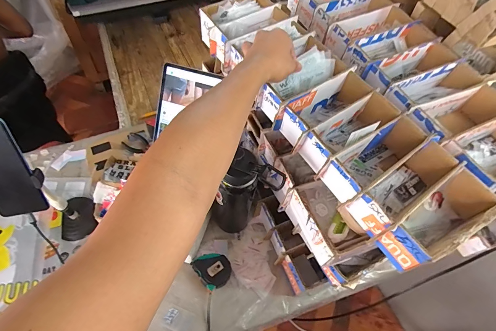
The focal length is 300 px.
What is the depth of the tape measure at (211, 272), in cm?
63.7
